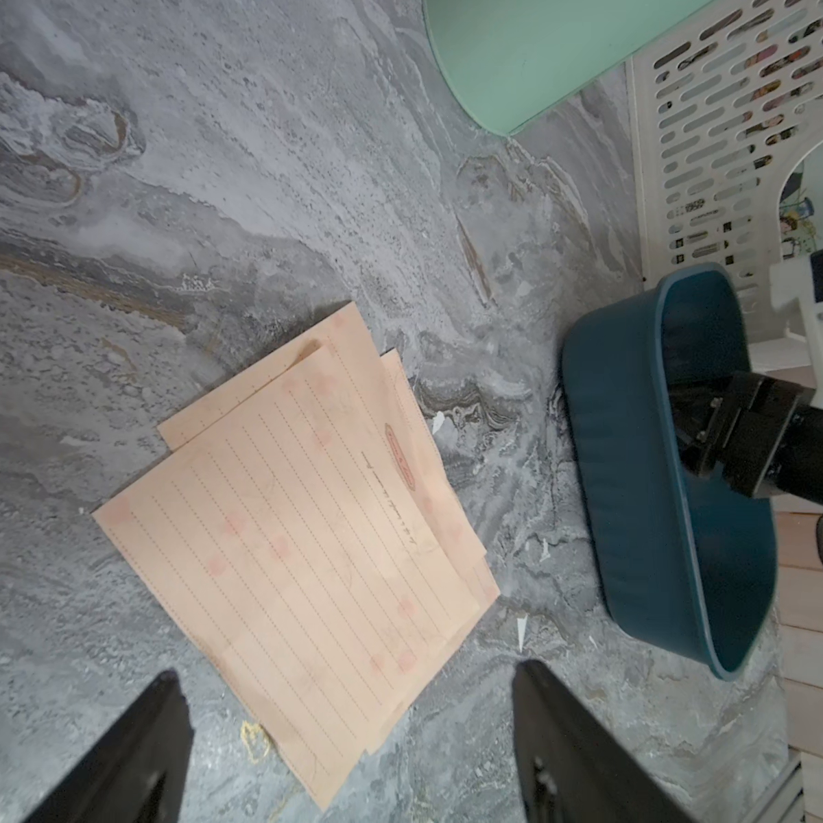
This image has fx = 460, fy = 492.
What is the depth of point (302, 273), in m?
0.201
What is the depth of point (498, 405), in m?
0.271
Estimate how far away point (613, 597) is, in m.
0.308
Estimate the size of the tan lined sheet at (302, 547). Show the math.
Physical span ≈ 14.7 cm
Opposite edges: (209, 428), (413, 691)
Span in the image = √((413 - 209)² + (691 - 428)²) = 333 px
